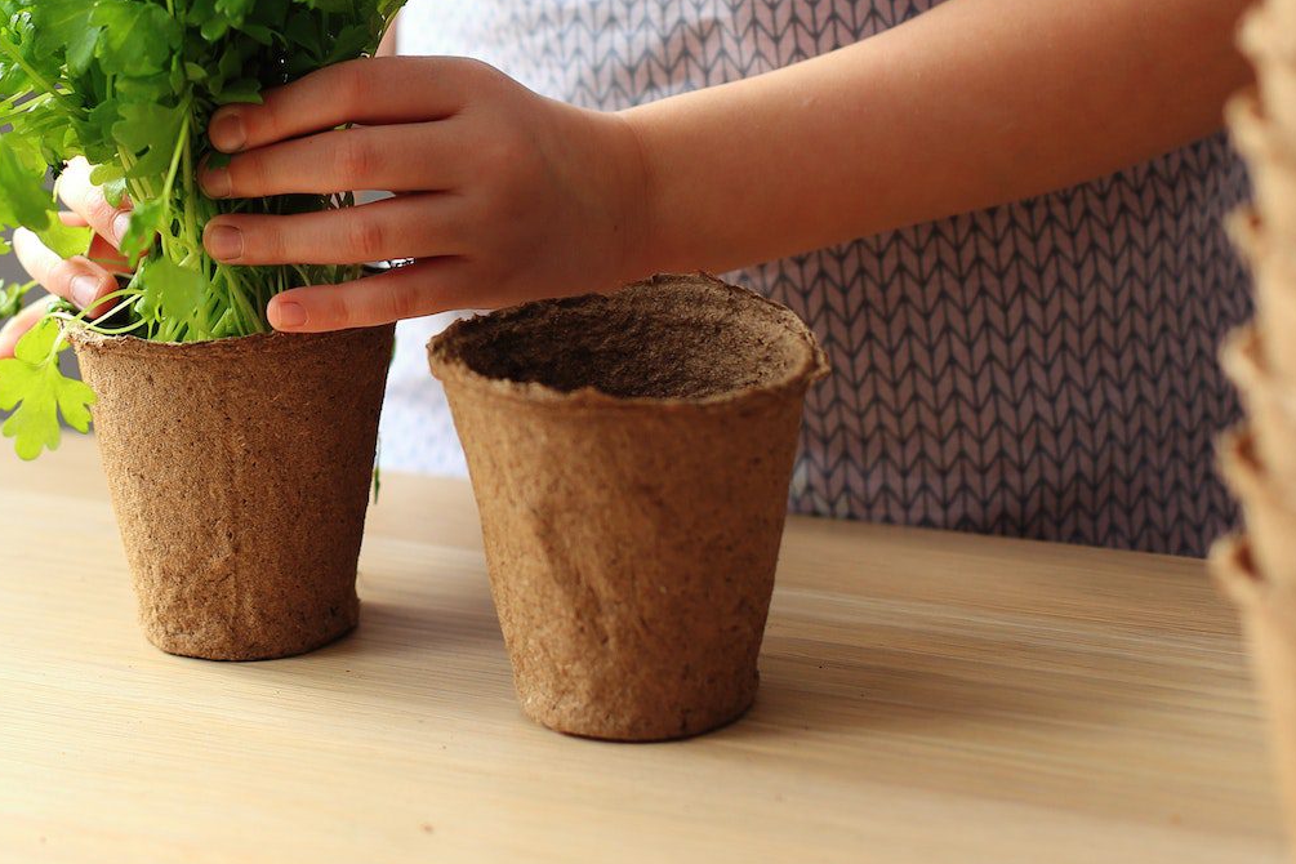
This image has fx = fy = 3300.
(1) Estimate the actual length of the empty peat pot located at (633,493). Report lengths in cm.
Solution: 9.5 centimeters.
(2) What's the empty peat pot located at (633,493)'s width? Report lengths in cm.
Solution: 6.6 centimeters.
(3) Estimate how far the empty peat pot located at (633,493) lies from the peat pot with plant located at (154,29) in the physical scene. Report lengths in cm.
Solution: 14.0 centimeters.
